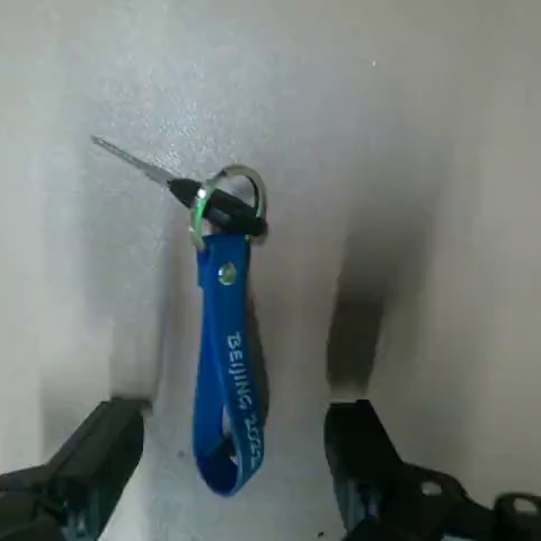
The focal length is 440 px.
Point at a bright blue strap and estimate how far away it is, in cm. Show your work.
Pixel: (229, 461)
Edge pixels: (228, 234), (228, 495)
Span in the image = 495 - 234 = 261 px
True span ≈ 9.3 cm
Depth = focal length × true span / span in the image = 440 × 9.3 / 261 = 15.7 cm
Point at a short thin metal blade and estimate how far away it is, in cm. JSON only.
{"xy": [156, 174], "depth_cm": 15.4}
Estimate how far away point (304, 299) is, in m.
0.164
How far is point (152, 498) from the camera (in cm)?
17.3
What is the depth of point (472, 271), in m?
0.168
